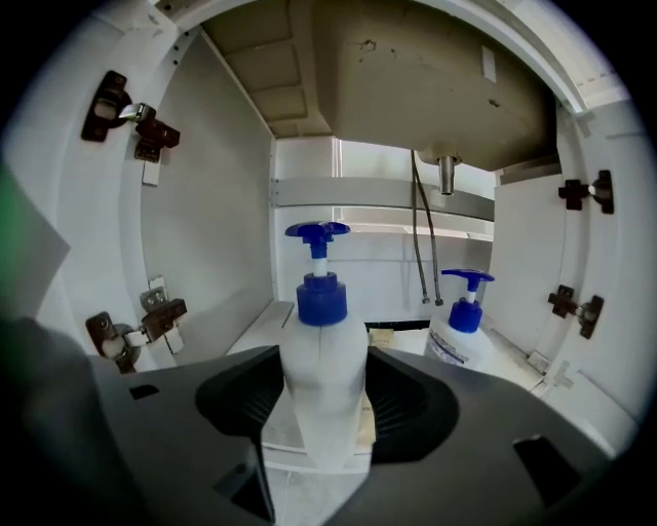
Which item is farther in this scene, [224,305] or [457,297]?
[457,297]

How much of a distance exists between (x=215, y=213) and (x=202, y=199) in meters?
0.035

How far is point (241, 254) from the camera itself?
315mm

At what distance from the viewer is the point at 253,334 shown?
316 mm

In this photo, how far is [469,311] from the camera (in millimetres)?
101

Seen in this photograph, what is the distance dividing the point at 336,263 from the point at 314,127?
17.12 inches

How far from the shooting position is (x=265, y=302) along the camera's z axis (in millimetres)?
440

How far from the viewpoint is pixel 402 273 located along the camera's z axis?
1.712 ft

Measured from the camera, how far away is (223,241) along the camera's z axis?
250mm

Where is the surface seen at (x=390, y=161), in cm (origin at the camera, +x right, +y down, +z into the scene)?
(21.0, -34.8, 43.3)

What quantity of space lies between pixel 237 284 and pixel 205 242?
0.121 m

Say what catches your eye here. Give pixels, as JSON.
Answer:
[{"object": "white pump bottle", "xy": [323, 354]}]

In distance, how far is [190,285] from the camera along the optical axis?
17.8 centimetres

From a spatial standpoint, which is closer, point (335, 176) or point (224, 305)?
point (224, 305)

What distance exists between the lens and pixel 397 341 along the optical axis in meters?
0.271

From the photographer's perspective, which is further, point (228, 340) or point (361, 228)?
point (361, 228)

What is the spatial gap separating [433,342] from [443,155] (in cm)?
36.9

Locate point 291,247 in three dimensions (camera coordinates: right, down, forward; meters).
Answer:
(-0.118, -0.066, 0.499)
